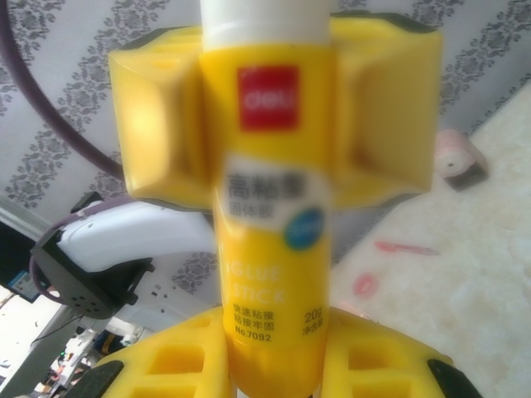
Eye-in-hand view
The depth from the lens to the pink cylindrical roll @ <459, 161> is 50 cm.
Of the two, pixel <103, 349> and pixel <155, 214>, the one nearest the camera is pixel <155, 214>.
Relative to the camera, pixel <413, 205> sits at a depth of 62 cm.
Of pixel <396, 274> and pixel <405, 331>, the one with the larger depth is pixel <396, 274>.
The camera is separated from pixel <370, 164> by 6 cm.
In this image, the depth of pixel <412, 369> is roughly 6 cm.
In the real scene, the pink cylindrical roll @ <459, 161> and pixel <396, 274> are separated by 21 cm, point to point.
